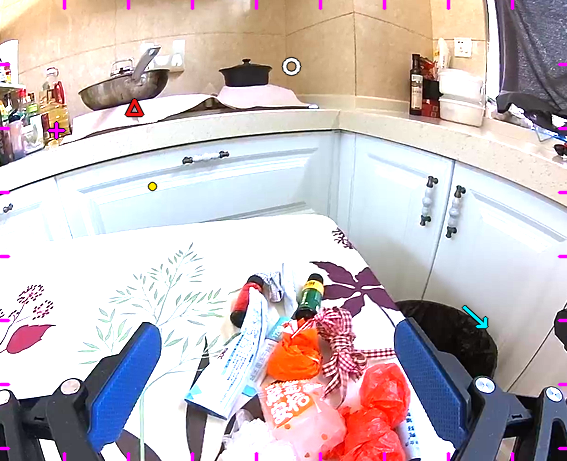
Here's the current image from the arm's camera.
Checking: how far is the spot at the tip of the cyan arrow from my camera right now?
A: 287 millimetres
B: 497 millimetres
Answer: B
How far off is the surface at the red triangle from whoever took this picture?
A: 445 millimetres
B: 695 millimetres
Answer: B
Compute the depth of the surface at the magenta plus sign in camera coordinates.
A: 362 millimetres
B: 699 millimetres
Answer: B
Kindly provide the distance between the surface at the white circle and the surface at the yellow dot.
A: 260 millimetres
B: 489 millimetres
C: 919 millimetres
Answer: C
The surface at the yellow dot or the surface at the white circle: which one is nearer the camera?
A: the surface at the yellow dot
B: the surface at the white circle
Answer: A
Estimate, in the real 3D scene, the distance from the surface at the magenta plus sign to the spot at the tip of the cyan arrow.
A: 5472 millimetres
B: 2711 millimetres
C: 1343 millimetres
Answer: C
